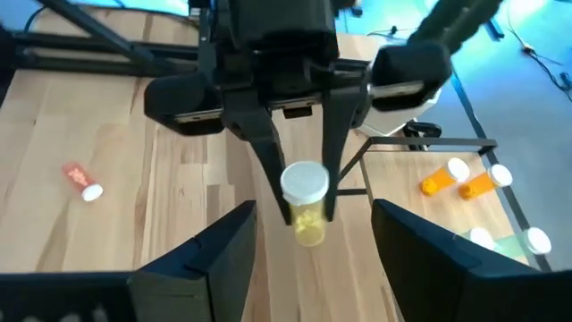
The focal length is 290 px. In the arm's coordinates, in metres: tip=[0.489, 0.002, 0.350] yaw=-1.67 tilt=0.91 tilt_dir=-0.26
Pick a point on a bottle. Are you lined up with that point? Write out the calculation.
Bottle: pixel (305, 201)
Where the gripper would land if lowered straight down: (248, 299)
Offset right in the image ≈ 0.006 m
Offset up in the image ≈ 0.022 m
Image right, in the arm's axes = (cos(yaw), sin(yaw)) = (cos(-1.67), sin(-1.67)) = (-0.099, -0.995)
Image up, in the arm's axes = (-sin(yaw), cos(yaw)) = (0.995, -0.099)
Move = offset right × image right + offset up × image up = 0.006 × (-0.099, -0.995) + 0.022 × (0.995, -0.099) = (0.021, -0.008) m
Goal = tip + move = (0.489, 0.002) + (0.021, -0.008) = (0.510, -0.006) m
Length of the move = √(0.021² + (-0.008)²) = 0.022 m
Lined up (within 0.02 m)? 0.022 ≥ 0.02, so no
